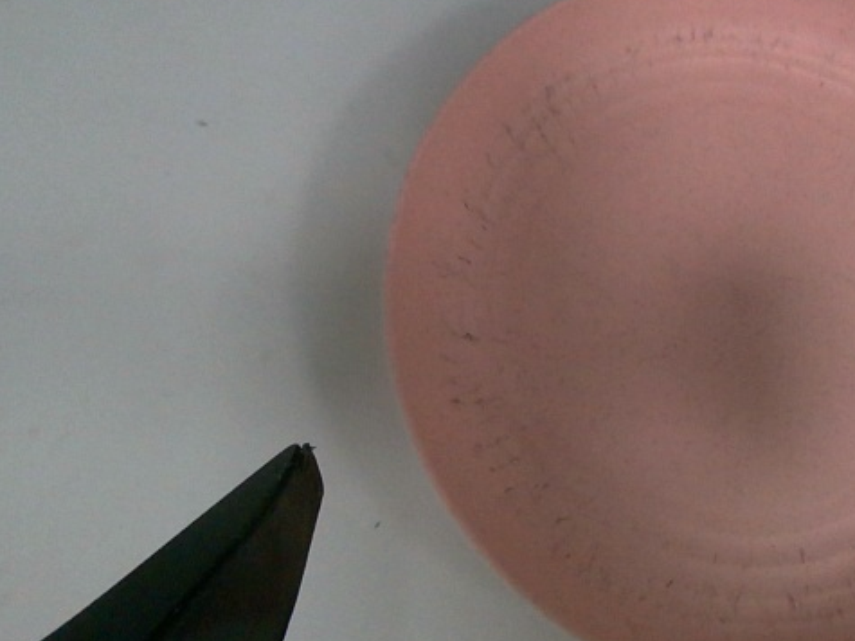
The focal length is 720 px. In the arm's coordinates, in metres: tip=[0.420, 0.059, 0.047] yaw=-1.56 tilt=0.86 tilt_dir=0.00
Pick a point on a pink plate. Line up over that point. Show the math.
Pink plate: pixel (749, 326)
Going straight down, the gripper lands at: (550, 503)
Offset right in the picture ≈ 0.064 m
Offset up in the picture ≈ 0.056 m
Picture right, in the arm's axes = (cos(yaw), sin(yaw)) = (cos(-1.56), sin(-1.56)) = (0.011, -1.000)
Picture up, in the arm's axes = (-sin(yaw), cos(yaw)) = (1.000, 0.011)
Move = offset right * picture right + offset up * picture up = 0.064 * (0.011, -1.000) + 0.056 * (1.000, 0.011) = (0.057, -0.063) m
Goal = tip + move = (0.420, 0.059) + (0.057, -0.063) = (0.477, -0.004) m
Length of the move = sqrt(0.057^2 + (-0.063)^2) = 0.085 m
Lined up before the move (within 0.02 m)? 0.085 >= 0.02, so no
